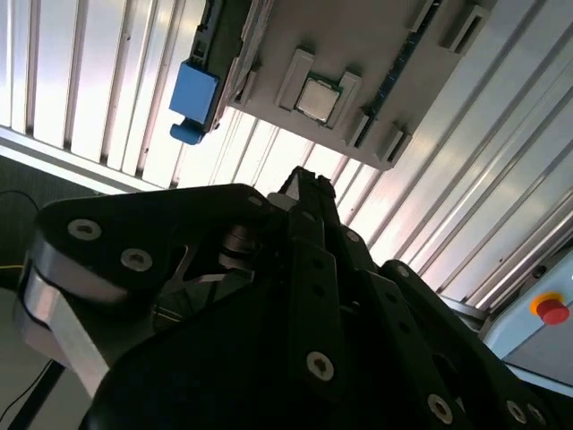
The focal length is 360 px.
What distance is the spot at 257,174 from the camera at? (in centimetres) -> 39.0 cm
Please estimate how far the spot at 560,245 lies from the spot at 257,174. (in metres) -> 0.364 m
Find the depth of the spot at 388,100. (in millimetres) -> 310 mm
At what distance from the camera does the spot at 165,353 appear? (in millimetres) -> 63 mm
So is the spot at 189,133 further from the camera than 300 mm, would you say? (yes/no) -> No
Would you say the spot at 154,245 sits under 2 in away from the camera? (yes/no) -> No
